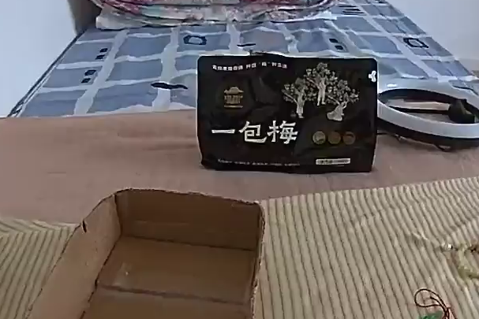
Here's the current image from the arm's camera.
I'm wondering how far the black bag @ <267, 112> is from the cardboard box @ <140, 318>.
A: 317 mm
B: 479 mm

A

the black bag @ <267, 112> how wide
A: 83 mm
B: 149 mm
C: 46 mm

B

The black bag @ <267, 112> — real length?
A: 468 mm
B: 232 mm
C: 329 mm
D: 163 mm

B

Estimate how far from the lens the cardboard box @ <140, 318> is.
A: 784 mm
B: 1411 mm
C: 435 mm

C

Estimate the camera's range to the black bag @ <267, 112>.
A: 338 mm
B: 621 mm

B

